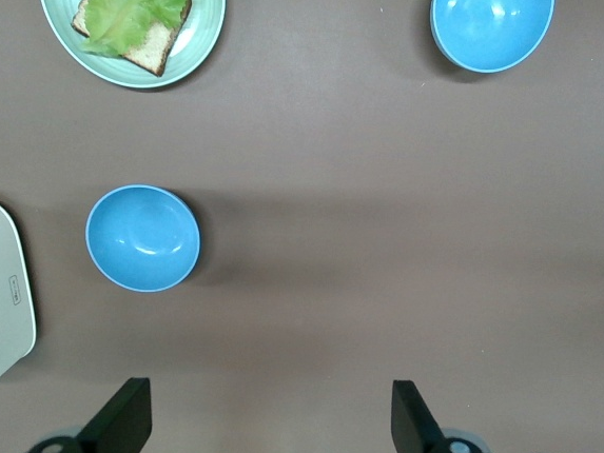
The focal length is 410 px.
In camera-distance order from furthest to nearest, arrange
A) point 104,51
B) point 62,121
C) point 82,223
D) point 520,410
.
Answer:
point 520,410 > point 82,223 > point 62,121 > point 104,51

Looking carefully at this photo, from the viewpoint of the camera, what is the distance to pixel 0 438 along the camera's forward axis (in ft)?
2.048

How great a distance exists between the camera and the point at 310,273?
571mm

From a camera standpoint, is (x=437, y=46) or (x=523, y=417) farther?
(x=523, y=417)

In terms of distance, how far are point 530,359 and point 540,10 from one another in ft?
1.603

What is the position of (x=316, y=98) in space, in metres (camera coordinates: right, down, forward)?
(0.018, -0.158, 0.507)

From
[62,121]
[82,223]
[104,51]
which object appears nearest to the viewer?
[104,51]

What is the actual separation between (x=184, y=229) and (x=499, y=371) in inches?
20.50

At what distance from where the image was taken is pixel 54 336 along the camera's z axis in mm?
580

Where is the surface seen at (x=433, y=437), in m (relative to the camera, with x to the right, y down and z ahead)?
(0.037, 0.059, 0.113)

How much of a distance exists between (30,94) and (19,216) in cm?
15.8

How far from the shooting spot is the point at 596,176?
55.2cm

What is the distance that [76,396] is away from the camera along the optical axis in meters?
0.609

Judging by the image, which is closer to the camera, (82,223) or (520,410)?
(82,223)

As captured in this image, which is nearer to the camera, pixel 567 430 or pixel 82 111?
pixel 82 111

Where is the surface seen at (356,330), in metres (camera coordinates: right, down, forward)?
(0.081, 0.153, 0.599)

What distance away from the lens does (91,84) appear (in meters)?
0.490

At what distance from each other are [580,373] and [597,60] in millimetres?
463

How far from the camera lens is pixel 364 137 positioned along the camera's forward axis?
0.523m

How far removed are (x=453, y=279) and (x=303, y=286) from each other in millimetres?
216

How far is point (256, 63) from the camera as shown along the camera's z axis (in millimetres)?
493

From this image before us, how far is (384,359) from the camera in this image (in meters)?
0.614

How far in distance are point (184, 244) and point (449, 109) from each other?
15.11 inches
